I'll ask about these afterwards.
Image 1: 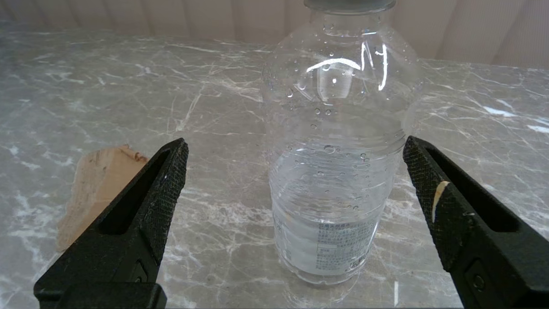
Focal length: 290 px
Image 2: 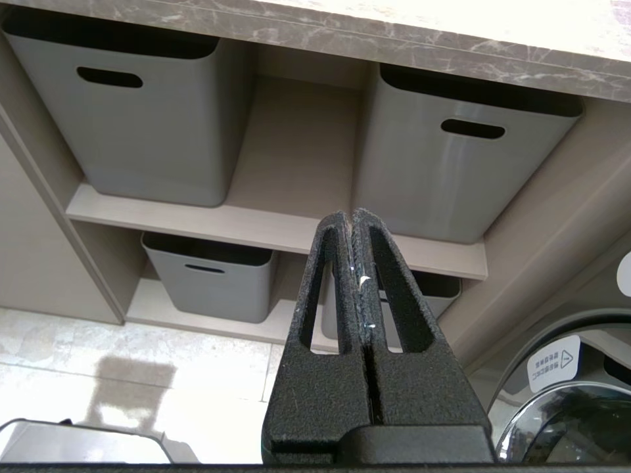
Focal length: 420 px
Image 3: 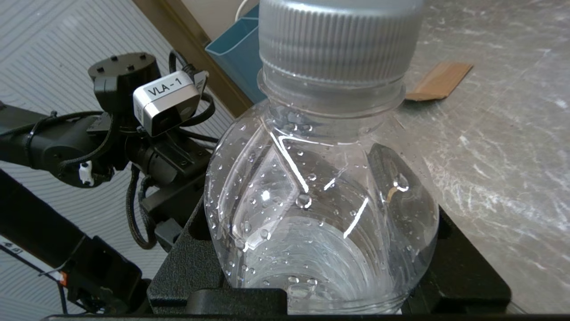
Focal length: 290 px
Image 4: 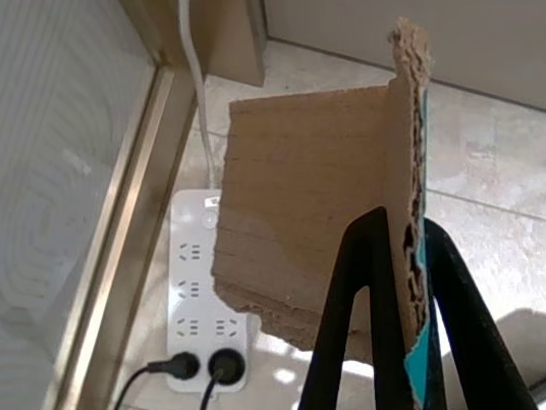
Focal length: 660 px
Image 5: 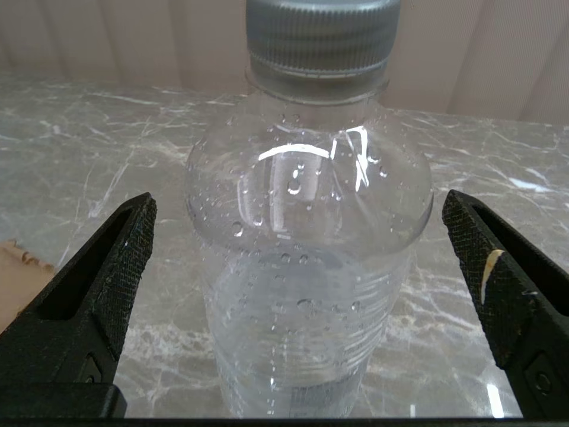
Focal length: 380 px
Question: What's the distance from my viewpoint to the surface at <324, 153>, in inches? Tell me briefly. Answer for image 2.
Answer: The surface at <324, 153> appears at a camera distance of 34 in.

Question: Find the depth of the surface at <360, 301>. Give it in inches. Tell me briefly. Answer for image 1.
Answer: The camera sees the surface at <360, 301> at a depth of 8 in.

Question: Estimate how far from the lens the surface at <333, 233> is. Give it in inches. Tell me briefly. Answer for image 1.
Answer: The camera is separated from the surface at <333, 233> by 6 in.

